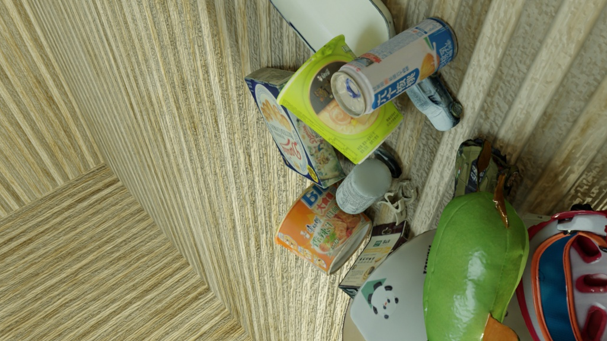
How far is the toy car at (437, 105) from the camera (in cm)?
62.3
